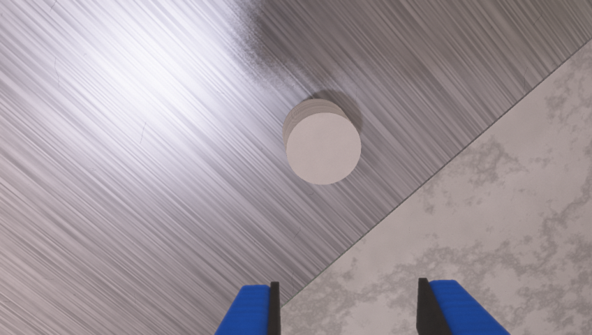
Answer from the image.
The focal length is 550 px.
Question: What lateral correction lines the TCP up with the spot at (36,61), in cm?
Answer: About 12 cm left, I think.

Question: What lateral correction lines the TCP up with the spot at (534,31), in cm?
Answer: About 10 cm right, I think.

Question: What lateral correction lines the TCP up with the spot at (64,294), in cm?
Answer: About 13 cm left, I think.

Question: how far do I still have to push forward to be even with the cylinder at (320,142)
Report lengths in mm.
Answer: 129 mm along the approach axis.

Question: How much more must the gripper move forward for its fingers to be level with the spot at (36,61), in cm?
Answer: Around 15 cm to go.

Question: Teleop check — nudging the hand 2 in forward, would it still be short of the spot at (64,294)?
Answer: yes

